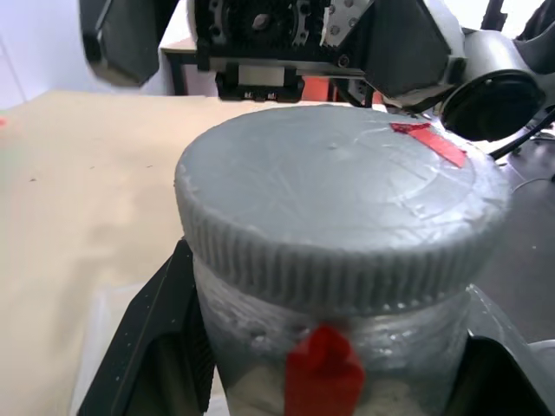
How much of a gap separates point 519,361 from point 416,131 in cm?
4.4

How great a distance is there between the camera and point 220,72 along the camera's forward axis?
0.465 feet

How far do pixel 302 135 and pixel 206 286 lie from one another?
0.032 meters

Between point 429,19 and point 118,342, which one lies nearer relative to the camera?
point 118,342

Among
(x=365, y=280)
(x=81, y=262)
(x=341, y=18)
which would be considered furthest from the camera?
(x=81, y=262)

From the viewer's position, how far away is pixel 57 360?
218 millimetres

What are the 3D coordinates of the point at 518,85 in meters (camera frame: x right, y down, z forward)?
(0.168, -0.086, 0.235)

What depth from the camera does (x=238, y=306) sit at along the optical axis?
2.22 inches

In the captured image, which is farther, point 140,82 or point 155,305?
point 140,82

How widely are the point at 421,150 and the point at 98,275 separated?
0.962 ft

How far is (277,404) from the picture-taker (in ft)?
0.199

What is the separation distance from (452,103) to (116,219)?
0.323 metres

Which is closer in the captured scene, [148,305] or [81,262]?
[148,305]

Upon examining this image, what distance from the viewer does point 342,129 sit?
0.065 metres

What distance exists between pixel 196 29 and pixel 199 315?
4.47 inches

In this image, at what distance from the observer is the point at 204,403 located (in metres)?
0.069

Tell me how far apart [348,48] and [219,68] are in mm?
52

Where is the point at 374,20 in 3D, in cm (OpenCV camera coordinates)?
(3.4, -6.7, 12.1)

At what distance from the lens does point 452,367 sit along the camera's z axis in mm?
61

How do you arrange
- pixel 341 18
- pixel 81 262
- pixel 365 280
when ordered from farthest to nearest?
pixel 81 262 → pixel 341 18 → pixel 365 280

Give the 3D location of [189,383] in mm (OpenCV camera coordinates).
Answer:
(-17, 33, 65)

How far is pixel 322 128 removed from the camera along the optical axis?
0.065 metres

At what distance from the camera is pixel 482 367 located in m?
0.061
